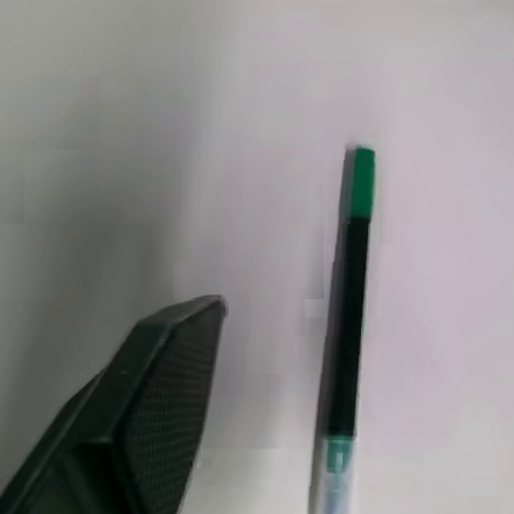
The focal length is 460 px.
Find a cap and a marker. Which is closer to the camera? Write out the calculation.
Cap: at (335, 500), depth ≈ 14.2 cm
Marker: at (347, 339), depth ≈ 16.3 cm
Comparison: 14.2 < 16.3
Closer to the camera: cap
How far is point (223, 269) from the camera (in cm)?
15.8
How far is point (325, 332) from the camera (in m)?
0.16
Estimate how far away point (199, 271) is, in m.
0.15
